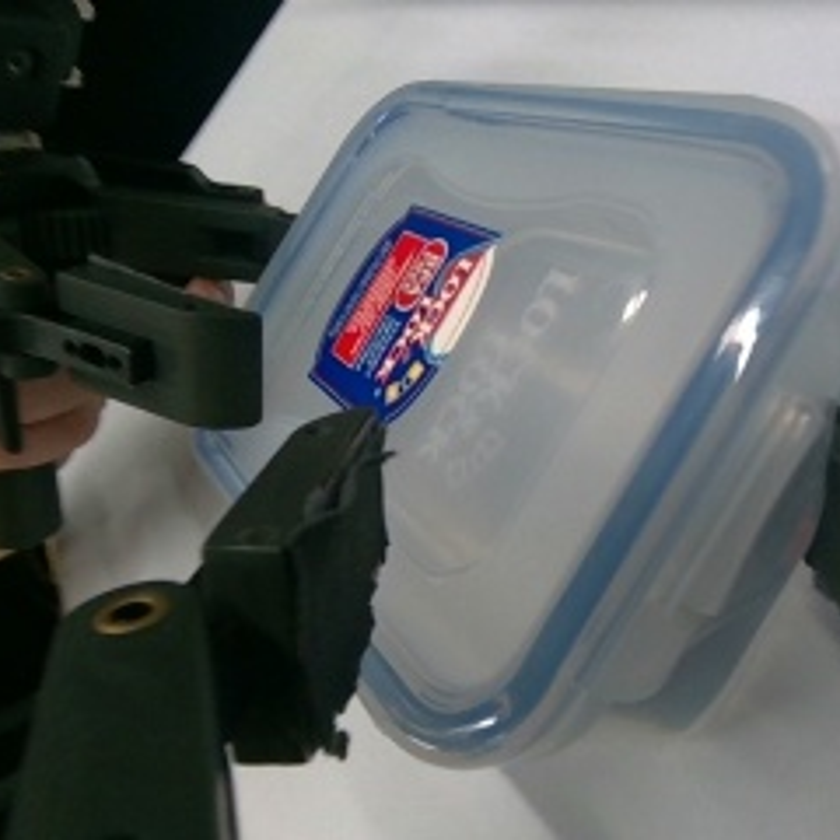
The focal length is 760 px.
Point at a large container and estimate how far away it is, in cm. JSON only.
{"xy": [565, 281], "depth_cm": 10.6}
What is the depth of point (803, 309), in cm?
8.4
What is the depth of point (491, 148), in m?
0.131
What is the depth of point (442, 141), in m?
0.144
